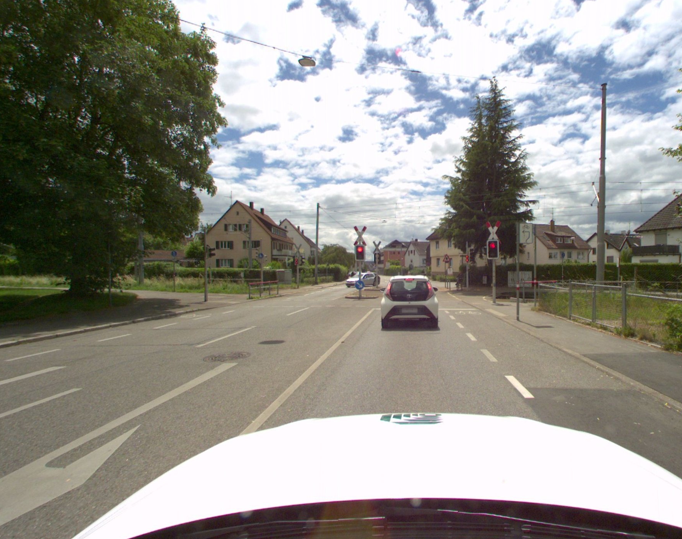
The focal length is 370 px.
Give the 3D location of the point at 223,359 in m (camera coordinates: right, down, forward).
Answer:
(-2.06, 1.63, 7.29)

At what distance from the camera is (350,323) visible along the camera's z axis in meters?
11.6

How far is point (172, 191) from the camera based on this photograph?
55.8ft

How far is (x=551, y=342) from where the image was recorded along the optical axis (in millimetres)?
7379

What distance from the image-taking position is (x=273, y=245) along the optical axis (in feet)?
212

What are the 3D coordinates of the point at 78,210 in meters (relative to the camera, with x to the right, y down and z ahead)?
(-8.12, -1.84, 13.58)

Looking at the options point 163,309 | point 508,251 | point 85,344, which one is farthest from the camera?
point 508,251

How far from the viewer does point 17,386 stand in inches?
249

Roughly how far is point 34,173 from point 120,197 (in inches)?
86.3

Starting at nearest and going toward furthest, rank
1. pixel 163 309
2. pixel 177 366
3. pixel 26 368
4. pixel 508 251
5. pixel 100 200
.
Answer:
pixel 177 366
pixel 26 368
pixel 100 200
pixel 163 309
pixel 508 251

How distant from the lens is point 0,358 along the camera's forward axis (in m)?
8.70

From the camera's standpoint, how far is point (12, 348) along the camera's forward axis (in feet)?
32.3

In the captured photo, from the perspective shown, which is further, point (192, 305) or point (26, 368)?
point (192, 305)

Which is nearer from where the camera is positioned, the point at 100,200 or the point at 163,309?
the point at 100,200

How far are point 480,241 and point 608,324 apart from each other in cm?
2562

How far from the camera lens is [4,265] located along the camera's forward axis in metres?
78.1

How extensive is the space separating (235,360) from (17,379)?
3.01m

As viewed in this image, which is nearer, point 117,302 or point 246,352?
point 246,352

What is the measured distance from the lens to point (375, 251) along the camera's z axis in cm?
3564

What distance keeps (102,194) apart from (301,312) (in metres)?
7.55

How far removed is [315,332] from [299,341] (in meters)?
1.35

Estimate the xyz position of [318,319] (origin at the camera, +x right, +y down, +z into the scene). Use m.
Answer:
(-0.63, 1.65, 12.82)

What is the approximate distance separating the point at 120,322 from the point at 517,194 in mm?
29009
